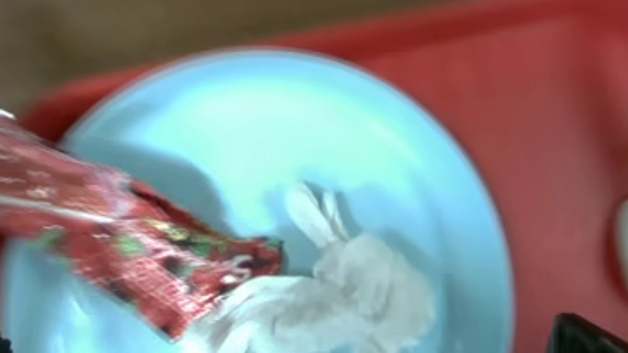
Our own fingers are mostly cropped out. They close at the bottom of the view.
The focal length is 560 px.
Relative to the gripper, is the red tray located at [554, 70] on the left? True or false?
False.
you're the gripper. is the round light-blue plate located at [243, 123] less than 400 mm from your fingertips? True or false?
True.
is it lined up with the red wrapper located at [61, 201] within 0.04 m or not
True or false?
False.
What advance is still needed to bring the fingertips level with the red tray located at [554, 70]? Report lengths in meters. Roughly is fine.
Around 0.21 m.
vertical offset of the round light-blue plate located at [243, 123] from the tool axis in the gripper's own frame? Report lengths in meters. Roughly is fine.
Down 0.03 m.
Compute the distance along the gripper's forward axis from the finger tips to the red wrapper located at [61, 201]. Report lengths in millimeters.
Around 115 mm.
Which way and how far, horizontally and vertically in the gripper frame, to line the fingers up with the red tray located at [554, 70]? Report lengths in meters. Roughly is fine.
Right 0.14 m / down 0.02 m.
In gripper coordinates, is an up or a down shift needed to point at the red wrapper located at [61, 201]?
Down.
